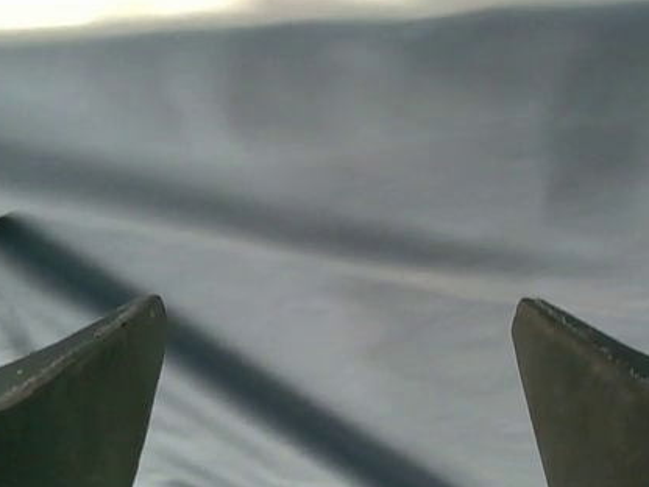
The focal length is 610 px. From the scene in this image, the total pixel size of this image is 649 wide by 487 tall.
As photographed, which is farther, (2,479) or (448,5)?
(448,5)

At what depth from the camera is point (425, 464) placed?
27.5 centimetres

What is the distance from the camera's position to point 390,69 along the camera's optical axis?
152 mm

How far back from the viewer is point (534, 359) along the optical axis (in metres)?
0.127

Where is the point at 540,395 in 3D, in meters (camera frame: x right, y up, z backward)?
(0.045, -0.032, -0.124)

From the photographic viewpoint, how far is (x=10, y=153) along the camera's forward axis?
0.743ft

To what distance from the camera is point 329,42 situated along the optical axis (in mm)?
153

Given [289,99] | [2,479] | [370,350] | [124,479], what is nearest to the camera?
[2,479]

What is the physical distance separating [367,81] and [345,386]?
0.141 meters

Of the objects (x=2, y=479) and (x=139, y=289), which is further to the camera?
(x=139, y=289)

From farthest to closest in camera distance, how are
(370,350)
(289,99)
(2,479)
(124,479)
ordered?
(370,350)
(289,99)
(124,479)
(2,479)

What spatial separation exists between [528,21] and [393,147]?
49 millimetres

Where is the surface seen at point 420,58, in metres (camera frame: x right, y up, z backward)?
(0.023, 0.044, -0.147)

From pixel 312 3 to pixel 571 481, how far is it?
0.118m

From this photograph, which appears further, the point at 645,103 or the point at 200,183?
the point at 200,183

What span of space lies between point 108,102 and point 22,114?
1.62 inches

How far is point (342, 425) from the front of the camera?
271 mm

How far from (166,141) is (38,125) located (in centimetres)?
5.2

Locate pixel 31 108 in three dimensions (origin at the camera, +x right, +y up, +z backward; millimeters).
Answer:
(-98, 45, -207)

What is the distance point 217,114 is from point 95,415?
99mm

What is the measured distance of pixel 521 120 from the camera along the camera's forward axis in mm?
151

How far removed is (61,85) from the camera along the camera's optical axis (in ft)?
0.638

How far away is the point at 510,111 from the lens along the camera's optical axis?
150 mm
